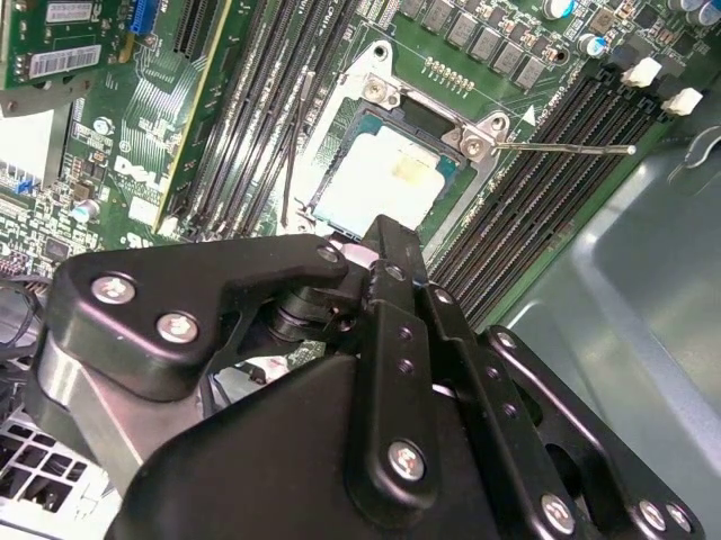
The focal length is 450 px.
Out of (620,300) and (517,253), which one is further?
(517,253)

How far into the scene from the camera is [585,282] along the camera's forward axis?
0.194 m

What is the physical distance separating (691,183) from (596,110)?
0.045 m

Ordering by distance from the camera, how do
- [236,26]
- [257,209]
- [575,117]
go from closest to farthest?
[236,26]
[575,117]
[257,209]

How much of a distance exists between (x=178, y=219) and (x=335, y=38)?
10.4cm

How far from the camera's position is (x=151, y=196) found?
0.213m

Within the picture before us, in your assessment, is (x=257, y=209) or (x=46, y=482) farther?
(x=46, y=482)

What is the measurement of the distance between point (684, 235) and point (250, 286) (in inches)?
6.11

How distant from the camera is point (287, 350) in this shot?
110mm

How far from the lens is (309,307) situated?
10.9cm

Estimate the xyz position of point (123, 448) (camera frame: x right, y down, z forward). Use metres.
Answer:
(-0.033, 0.026, 0.062)

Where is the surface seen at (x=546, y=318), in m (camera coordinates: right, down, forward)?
(0.087, 0.024, 0.206)

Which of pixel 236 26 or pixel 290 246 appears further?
pixel 236 26

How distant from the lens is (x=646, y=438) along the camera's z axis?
136 millimetres

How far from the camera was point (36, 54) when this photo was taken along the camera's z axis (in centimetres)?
12.6

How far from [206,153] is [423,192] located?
9.7 centimetres

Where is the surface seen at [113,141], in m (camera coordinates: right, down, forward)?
(-0.111, -0.057, 0.199)

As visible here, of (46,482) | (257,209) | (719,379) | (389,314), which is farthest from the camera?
(46,482)

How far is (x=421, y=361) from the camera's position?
8.8cm

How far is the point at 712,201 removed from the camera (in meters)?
0.154

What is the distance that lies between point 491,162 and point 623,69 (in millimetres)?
58

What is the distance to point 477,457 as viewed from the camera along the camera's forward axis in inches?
3.14

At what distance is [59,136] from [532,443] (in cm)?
21.9
